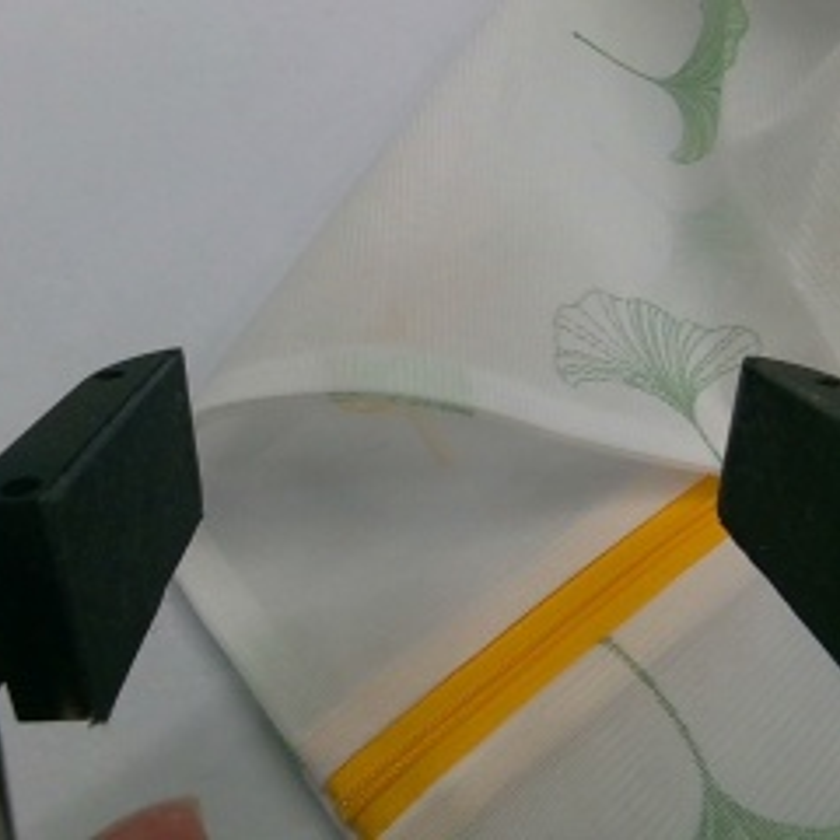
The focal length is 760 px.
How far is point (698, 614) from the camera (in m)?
0.145
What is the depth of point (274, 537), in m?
0.157
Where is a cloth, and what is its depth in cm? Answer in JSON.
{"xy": [691, 183], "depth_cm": 20.9}
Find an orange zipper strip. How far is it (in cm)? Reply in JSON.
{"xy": [432, 736], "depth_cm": 13.2}
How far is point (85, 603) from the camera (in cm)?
7.5
